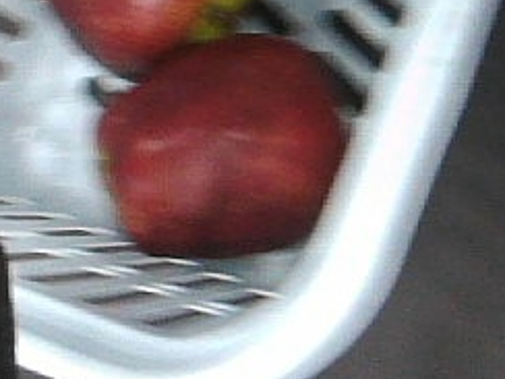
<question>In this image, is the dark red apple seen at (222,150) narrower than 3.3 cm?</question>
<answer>no</answer>
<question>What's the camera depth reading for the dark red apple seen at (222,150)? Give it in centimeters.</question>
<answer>approximately 30.7 cm</answer>
